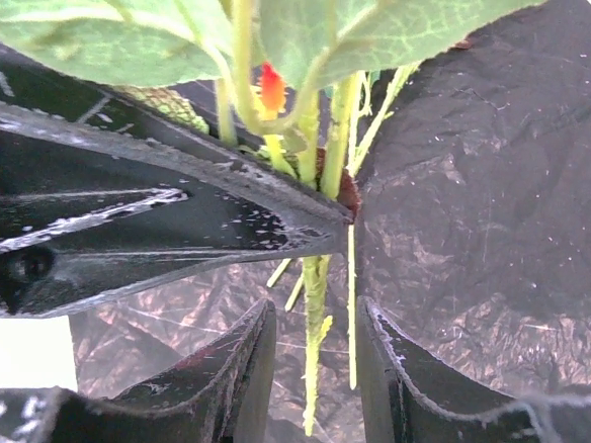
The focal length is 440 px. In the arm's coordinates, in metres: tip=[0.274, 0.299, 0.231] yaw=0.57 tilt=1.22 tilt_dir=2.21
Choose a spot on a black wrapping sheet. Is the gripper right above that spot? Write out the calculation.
Black wrapping sheet: pixel (555, 247)
Going straight down, the gripper lands at: (315, 305)
Gap right in the picture ≈ 0.151 m
Gap up in the picture ≈ 0.082 m
Picture right, in the arm's axes = (cos(yaw), sin(yaw)) = (cos(0.57), sin(0.57)) = (0.842, 0.540)
Picture up, in the arm's axes = (-sin(yaw), cos(yaw)) = (-0.540, 0.842)
Move = gap right · picture right + gap up · picture up = 0.151 · (0.842, 0.540) + 0.082 · (-0.540, 0.842) = (0.083, 0.151) m
New position = tip + move = (0.274, 0.299) + (0.083, 0.151) = (0.357, 0.450) m
Distance to move = √(0.083² + 0.151²) = 0.172 m
Lined up (within 0.02 m)? 0.172 ≥ 0.02, so no
